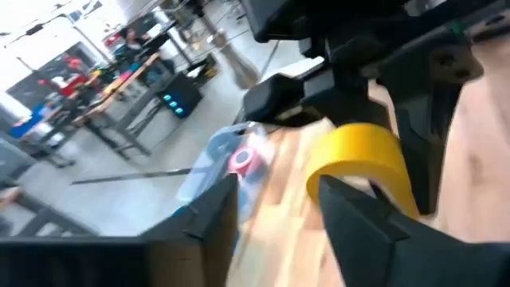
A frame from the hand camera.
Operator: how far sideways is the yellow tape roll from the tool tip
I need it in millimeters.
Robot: 36 mm right.
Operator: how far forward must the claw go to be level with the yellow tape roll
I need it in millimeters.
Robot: 15 mm.
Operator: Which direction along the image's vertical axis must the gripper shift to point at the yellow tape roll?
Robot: Up.
